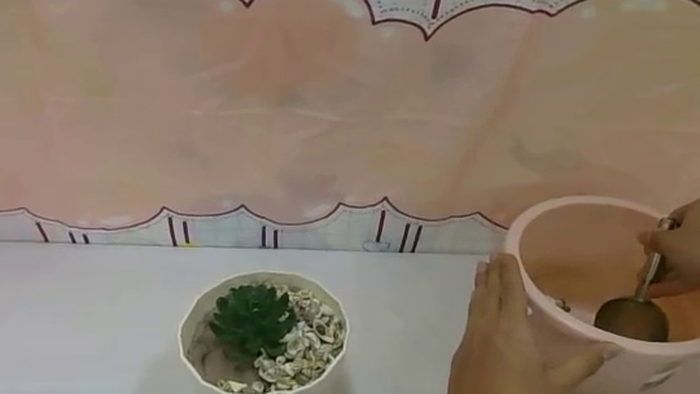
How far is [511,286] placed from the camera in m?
0.487

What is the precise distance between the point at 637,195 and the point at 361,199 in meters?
0.296

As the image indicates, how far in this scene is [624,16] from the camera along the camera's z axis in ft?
1.701

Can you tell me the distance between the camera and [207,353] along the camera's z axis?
1.645 feet

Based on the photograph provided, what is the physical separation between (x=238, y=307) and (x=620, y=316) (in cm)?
34.4

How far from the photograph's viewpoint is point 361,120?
1.960ft

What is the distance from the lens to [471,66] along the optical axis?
554mm

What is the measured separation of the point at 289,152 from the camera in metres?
0.626

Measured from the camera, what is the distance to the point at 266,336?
495mm

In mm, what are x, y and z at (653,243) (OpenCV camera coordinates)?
(261, 45, 536)

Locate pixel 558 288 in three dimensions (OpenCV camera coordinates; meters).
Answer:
(0.224, 0.109, 0.668)

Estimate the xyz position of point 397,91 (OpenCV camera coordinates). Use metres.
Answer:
(0.043, -0.107, 0.572)

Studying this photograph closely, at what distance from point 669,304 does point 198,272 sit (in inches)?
19.32

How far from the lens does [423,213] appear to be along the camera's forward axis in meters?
0.698

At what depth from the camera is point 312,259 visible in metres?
0.794
